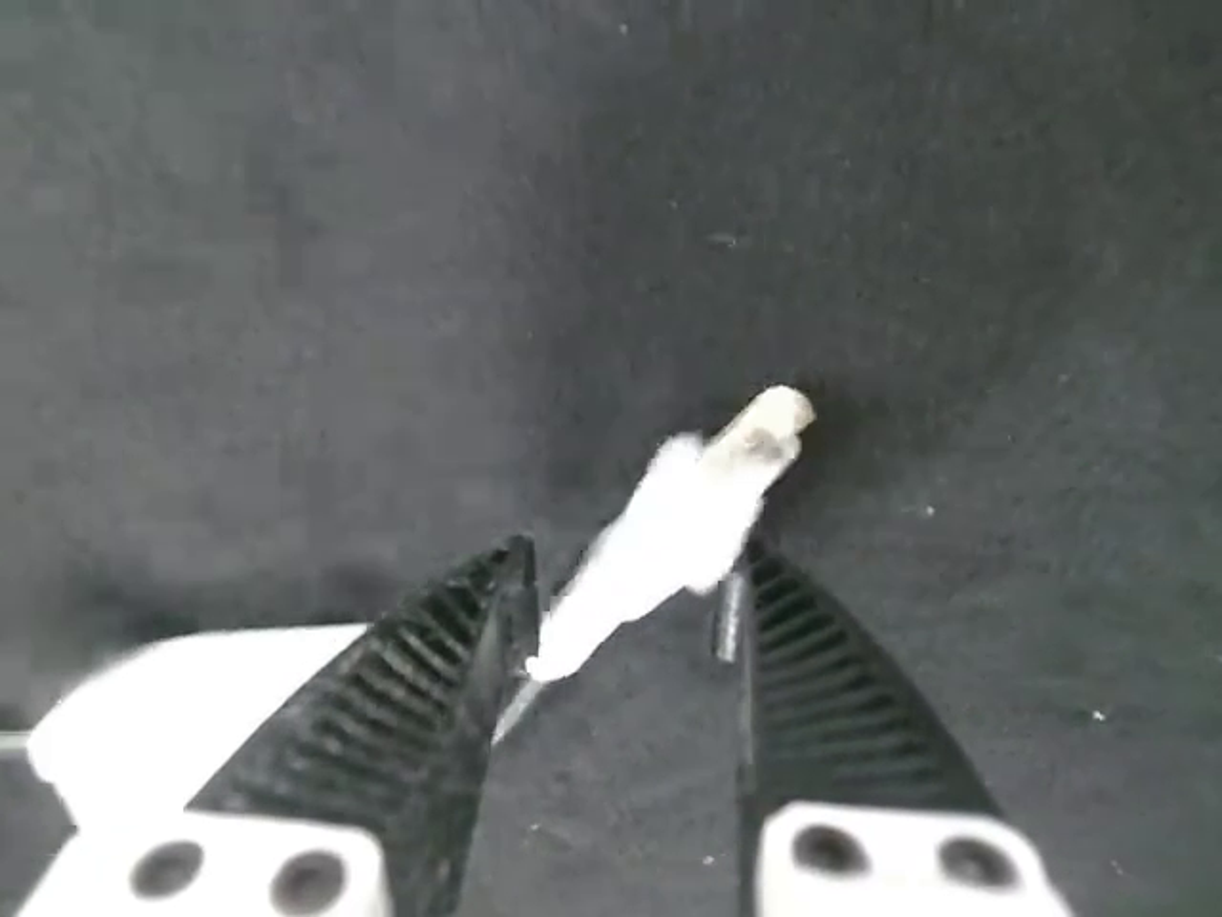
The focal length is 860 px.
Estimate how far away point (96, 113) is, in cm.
10.8
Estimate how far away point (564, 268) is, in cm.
11.2
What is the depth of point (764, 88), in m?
0.101
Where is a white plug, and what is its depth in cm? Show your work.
Position in the image: (669, 526)
Opposite edges: (624, 506), (725, 578)
Size in the image = sqrt((725 - 624)^2 + (578 - 506)^2) = 124 px
Physical size: about 1.8 cm
Depth = focal length * physical size / size in the image = 860 * 1.8 / 124 = 12.5 cm
